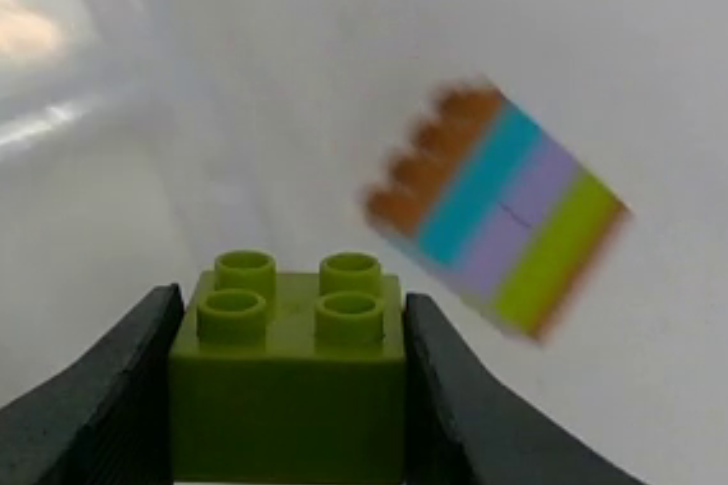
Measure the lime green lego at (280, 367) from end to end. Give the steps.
Physical span ≈ 2.7 cm
Endpoints: (169, 367), (404, 367)
Apparent span = 404 - 169 = 235 px
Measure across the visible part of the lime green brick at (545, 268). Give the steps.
Physical span ≈ 6.2 cm
Endpoints: (511, 319), (602, 183)
Apparent span = √((602 - 511)² + (319 - 183)²) = 164 px
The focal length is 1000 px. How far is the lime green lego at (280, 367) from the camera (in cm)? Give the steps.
Depth = focal length × physical span / apparent span = 1000 × 2.7 / 235 = 11.5 cm
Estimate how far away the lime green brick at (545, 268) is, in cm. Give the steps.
Depth = focal length × physical span / apparent span = 1000 × 6.2 / 164 = 37.8 cm
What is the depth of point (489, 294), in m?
0.367
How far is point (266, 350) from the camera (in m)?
0.114
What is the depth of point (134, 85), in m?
0.353
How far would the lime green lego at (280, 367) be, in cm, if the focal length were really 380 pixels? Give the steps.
Depth = focal length × physical span / apparent span = 380 × 2.7 / 235 = 4.4 cm
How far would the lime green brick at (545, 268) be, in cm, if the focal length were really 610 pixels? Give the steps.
Depth = focal length × physical span / apparent span = 610 × 6.2 / 164 = 23.1 cm
